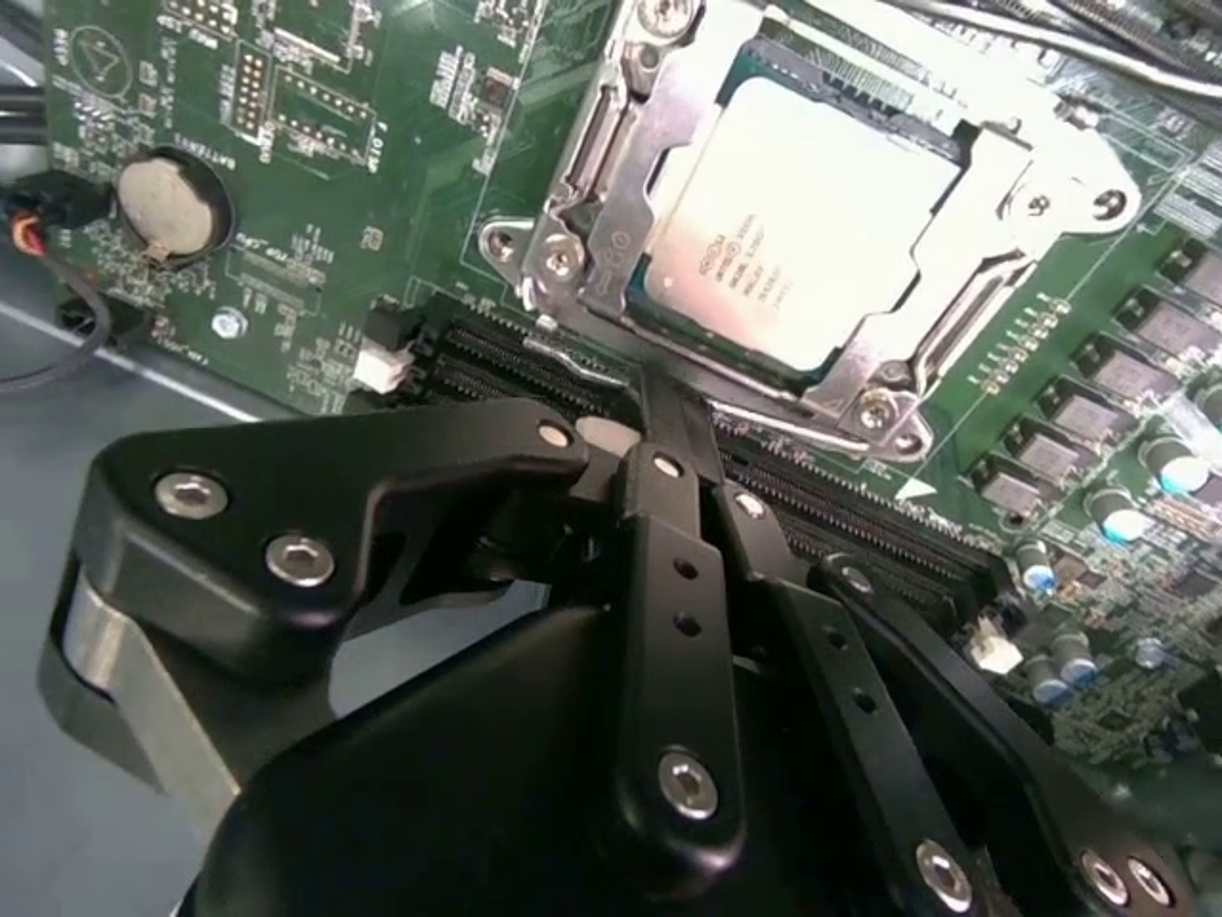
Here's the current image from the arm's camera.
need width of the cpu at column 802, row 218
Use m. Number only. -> 0.044
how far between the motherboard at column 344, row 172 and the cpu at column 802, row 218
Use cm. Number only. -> 9.0
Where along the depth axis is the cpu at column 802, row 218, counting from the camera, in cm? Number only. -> 13.3
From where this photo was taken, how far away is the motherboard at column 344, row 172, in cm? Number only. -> 15.1
